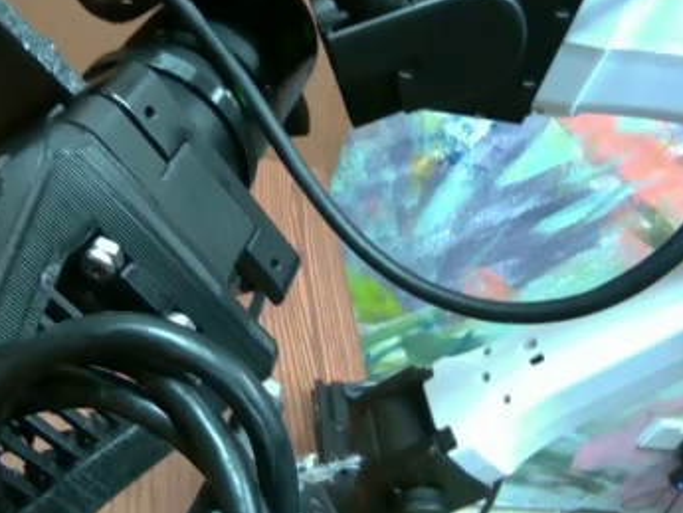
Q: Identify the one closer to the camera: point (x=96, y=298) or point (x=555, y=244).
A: point (x=96, y=298)
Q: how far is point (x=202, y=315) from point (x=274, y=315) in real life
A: 0.533 m
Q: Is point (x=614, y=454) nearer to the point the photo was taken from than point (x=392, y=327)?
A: no
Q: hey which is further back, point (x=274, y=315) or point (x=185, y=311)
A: point (x=274, y=315)
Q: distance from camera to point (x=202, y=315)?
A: 0.124 m
